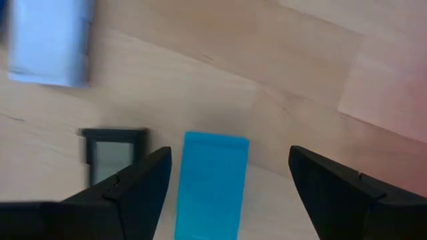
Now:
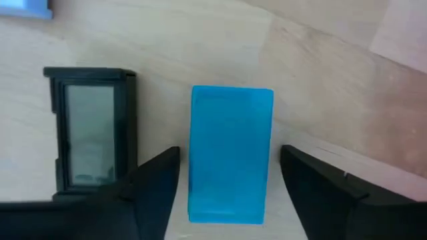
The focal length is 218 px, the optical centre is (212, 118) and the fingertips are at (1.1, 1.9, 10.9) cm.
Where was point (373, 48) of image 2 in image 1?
[340, 109]
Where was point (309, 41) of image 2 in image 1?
[288, 103]
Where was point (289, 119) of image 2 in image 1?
[269, 164]
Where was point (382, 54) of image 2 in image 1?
[348, 113]
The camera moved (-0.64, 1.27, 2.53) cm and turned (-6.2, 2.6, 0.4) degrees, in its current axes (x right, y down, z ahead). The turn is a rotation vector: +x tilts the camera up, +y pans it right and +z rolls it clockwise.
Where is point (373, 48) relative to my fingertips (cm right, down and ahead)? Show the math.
Same point in image 1: (340, 109)
Lens distortion: small
Corrected for the turn = (340, 109) rotated by (6.2, -2.6, -0.4) degrees = (328, 85)
Shift in x = 328 - 373 = -45 px
Pixels from centre = 328 - 212 = 116 px
Depth = (focal length × move right - pixels from centre × move ahead) / shift = (218 × (-0.64) - 116 × 2.53) / (-45) = (-139.52 - 293.48) / (-45) = -433 / (-45) = 9.6 cm
Right of the camera = (x - centre x) × depth / focal length = (373 - 212) × 9.6 / 218 = 7.1 cm
Down from the camera = (y - centre y) × depth / focal length = (48 - 118) × 9.6 / 218 = -3.1 cm
Offset = (right, down, depth) - fingertips = (7.1, -3.1, 9.6) - (1.1, 1.9, 10.9) = (6.0, -5.0, -1.3) cm
Between the fingers? no
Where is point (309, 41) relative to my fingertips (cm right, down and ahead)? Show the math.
Same point in image 1: (288, 103)
Lens distortion: small
Corrected for the turn = (288, 103) rotated by (6.2, -2.6, -0.4) degrees = (278, 79)
Shift in y = 79 - 41 = 38 px
Pixels from centre = 79 - 118 = -39 px
Depth = (focal length × move down - pixels from centre × move ahead) / shift = (218 × 1.27 - (-39) × 2.53) / 38 = (276.86 - (-98.67)) / 38 = 375.53 / 38 = 9.9 cm
Right of the camera = (x - centre x) × depth / focal length = (309 - 212) × 9.9 / 218 = 4.4 cm
Down from the camera = (y - centre y) × depth / focal length = (41 - 118) × 9.9 / 218 = -3.5 cm
Offset = (right, down, depth) - fingertips = (4.4, -3.5, 9.9) - (1.1, 1.9, 10.9) = (3.3, -5.4, -1.0) cm
Between the fingers? no
